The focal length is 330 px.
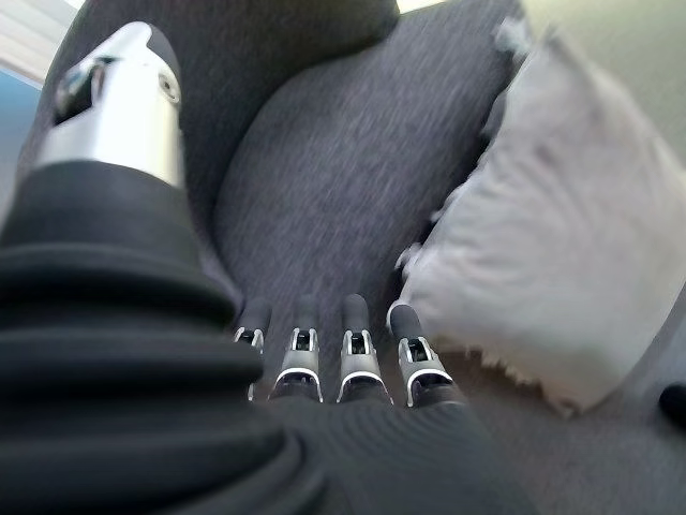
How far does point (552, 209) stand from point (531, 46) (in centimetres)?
21.2

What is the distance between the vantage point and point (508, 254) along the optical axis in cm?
37.1

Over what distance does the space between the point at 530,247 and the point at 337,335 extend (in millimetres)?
238

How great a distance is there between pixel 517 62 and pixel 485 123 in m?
0.088

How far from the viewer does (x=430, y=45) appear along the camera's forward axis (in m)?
0.463

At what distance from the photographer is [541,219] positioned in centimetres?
36.9

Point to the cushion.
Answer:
(547, 236)

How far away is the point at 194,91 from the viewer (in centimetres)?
71.2

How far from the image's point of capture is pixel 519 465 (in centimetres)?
52.5

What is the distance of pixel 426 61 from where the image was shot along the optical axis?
1.518ft

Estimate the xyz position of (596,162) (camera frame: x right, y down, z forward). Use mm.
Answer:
(300, -81, 370)

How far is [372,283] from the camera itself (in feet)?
1.383

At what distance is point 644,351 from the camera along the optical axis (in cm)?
44.4

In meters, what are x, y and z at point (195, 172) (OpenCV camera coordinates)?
(-0.285, -0.152, 0.782)
